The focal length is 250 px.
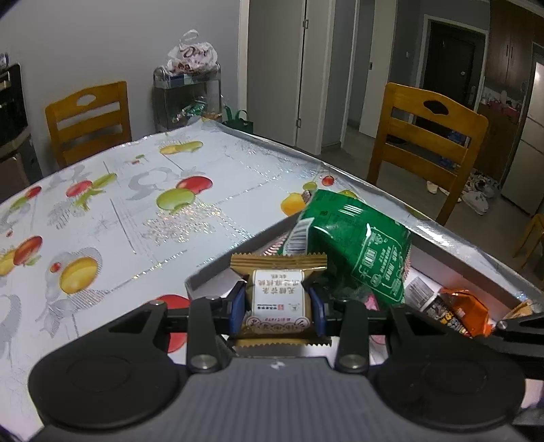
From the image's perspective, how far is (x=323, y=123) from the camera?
2.237 m

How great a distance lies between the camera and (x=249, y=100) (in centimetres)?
258.1

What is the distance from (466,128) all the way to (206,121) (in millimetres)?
852

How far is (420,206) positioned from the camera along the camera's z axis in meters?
1.756

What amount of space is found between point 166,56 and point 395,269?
1.470 meters

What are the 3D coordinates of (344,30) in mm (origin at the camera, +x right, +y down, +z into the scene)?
(626, -1801, 1734)

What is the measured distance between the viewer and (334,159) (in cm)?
231.8

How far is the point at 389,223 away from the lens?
0.574ft

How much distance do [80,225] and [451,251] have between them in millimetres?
465

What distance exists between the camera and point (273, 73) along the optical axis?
7.289ft

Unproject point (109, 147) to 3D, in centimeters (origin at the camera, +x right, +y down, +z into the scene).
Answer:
(-79.7, -37.9, 97.7)

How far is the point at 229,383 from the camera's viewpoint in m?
0.052

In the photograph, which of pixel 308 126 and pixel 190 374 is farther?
pixel 308 126

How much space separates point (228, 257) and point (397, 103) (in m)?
0.926

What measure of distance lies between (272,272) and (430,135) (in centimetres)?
92.7

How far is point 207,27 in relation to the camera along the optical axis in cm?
109.3

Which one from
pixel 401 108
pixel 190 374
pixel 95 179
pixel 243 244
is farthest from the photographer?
pixel 401 108

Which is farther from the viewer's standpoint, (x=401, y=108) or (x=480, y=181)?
(x=480, y=181)

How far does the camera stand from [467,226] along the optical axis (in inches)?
62.45

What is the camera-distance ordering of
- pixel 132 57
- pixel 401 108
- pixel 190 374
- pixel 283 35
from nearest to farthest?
pixel 190 374, pixel 401 108, pixel 132 57, pixel 283 35

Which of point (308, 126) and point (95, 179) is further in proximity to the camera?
point (308, 126)

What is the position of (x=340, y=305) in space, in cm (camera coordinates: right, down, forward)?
(2.7, 3.4, 10.1)

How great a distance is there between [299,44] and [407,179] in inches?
63.76
